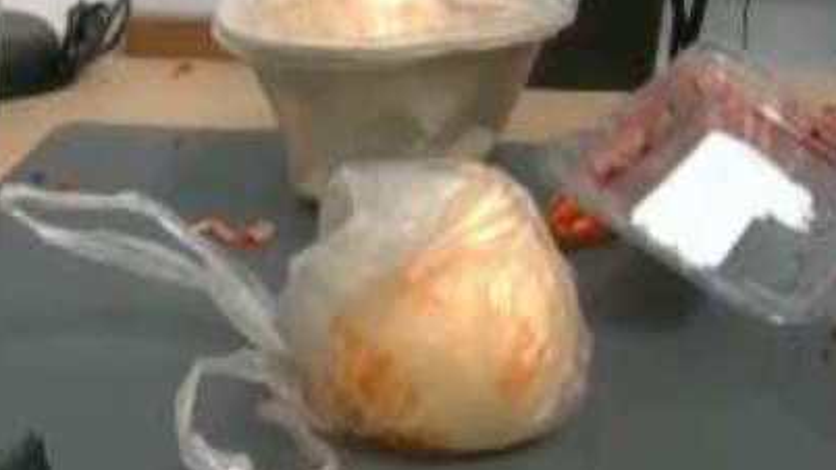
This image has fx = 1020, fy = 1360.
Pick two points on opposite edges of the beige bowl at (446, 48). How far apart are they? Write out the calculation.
Physical size ≈ 14.0 cm
Opposite edges: (265, 93), (570, 19)
Size in the image = √((570 − 265)² + (93 − 19)²) = 314 px
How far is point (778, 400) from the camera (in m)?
0.321
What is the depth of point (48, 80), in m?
0.640
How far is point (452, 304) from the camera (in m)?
0.272
